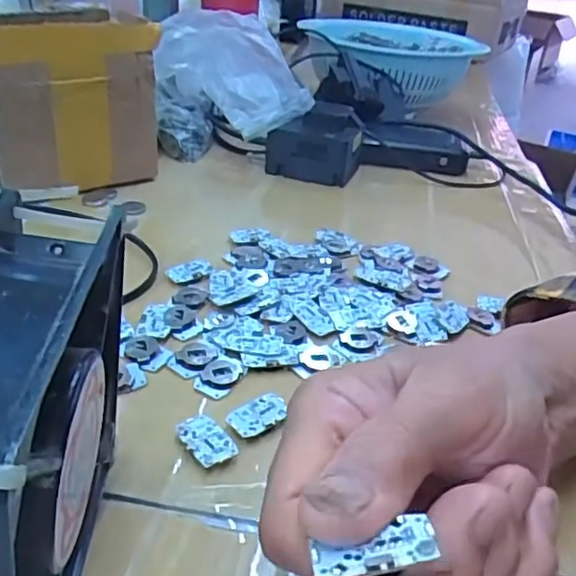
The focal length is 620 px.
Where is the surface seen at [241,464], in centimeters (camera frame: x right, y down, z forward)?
(-2.0, 7.6, 26.6)

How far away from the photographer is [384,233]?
0.597m

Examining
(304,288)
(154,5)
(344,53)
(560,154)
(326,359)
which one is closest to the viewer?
(326,359)

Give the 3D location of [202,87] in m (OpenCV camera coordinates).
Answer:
(-0.077, -0.181, 0.562)

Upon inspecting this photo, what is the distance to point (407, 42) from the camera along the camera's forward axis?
0.804m

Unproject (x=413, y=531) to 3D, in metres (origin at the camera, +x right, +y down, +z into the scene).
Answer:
(0.031, 0.059, 0.151)

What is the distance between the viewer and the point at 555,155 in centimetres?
178.7

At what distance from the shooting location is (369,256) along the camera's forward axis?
0.429m

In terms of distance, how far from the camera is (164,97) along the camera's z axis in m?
0.548

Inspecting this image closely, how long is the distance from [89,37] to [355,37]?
502 mm

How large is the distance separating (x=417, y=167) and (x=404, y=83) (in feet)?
0.511

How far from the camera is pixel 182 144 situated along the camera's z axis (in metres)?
0.560

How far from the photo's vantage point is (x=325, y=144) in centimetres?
53.3

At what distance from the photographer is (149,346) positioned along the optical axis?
32.4 cm

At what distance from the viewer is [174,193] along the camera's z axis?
516mm

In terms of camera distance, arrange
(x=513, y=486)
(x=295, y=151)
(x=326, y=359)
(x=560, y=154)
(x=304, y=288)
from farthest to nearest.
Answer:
(x=560, y=154), (x=295, y=151), (x=304, y=288), (x=326, y=359), (x=513, y=486)

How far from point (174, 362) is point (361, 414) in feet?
0.506

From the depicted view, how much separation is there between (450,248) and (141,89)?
33.1cm

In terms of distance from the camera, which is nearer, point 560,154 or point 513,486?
point 513,486

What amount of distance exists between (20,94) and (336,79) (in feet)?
1.058

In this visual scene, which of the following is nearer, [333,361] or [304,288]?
[333,361]

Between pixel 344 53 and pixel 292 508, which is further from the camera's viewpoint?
pixel 344 53

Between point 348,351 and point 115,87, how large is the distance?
0.840 feet
